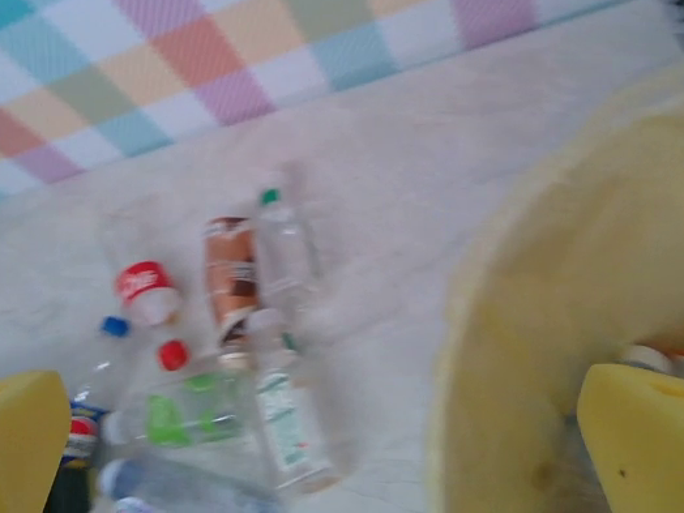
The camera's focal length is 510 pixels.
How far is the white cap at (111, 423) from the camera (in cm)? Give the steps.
Actual size ≈ 3.3 cm
Edges: (108, 413), (117, 444)
Size in the image = sqrt((117 - 108)^2 + (444 - 413)^2) = 32 px
Distance from the camera = focal length * actual size / size in the image = 510 * 3.3 / 32 = 52.6 cm
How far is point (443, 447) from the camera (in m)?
0.148
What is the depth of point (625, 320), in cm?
26.8
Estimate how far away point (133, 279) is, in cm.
57.6
